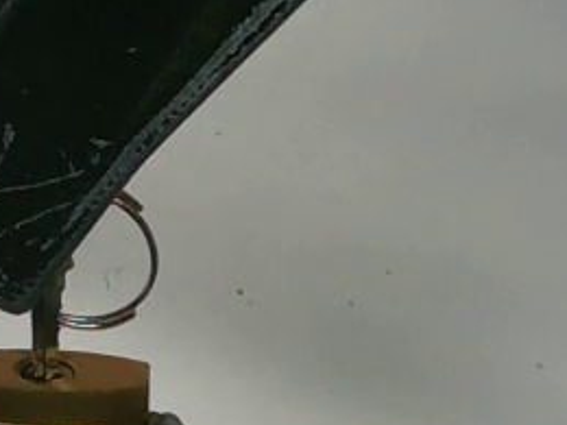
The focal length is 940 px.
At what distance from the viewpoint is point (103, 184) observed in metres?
0.12

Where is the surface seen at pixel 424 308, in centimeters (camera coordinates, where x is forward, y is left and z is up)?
(40.7, -5.5, -4.0)

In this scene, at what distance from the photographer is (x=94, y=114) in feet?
0.37

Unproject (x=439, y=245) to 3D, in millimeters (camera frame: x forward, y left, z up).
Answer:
(413, -61, -15)

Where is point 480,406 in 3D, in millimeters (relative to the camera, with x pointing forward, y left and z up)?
(386, -74, -76)

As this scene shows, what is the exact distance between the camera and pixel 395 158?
0.43 m

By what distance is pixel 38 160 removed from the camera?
0.11 m

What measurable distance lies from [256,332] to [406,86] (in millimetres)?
127

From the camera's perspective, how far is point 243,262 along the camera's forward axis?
1.490ft

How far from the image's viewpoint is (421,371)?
0.40 metres

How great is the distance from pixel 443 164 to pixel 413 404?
101 mm

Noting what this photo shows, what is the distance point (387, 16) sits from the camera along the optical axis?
455mm

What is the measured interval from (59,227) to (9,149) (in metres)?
0.01

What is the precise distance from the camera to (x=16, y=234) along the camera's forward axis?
0.12 meters

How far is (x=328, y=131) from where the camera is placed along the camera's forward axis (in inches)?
17.83
